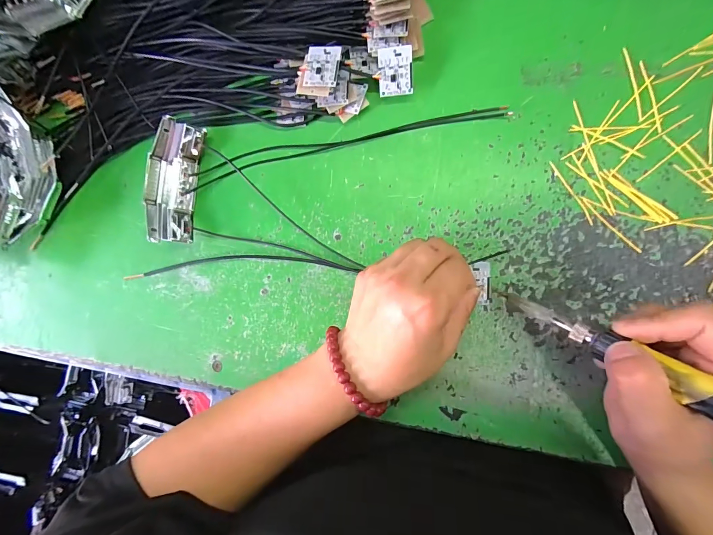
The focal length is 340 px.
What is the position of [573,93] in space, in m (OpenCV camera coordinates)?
(0.160, -0.128, 0.253)

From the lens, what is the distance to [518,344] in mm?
257

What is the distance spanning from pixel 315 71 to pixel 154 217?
176mm

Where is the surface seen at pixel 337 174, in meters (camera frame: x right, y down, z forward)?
(-0.016, -0.076, 0.280)

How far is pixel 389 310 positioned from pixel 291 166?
15.3 centimetres

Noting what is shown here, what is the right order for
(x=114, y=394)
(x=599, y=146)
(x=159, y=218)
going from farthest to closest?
(x=114, y=394), (x=159, y=218), (x=599, y=146)

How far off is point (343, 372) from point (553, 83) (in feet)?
0.847

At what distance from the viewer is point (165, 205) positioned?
0.290 metres

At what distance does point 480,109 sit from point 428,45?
66 millimetres

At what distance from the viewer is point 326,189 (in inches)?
11.07

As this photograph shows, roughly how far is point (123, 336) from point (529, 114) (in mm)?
386

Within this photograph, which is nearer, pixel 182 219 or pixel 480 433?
pixel 480 433

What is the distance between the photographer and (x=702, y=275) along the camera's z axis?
23.8 cm

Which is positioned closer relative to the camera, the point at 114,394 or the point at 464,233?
the point at 464,233

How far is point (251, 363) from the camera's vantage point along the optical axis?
289 mm

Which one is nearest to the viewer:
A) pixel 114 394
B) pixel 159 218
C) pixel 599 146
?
pixel 599 146

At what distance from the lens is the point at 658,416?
0.561 feet

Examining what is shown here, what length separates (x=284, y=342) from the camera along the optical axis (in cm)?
28.6

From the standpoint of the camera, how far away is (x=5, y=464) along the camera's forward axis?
617 millimetres

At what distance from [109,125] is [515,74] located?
0.338 metres

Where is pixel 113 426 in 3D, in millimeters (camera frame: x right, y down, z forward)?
(-398, 260, 563)

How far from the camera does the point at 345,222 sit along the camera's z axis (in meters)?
0.278

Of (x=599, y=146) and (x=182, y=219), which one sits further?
(x=182, y=219)
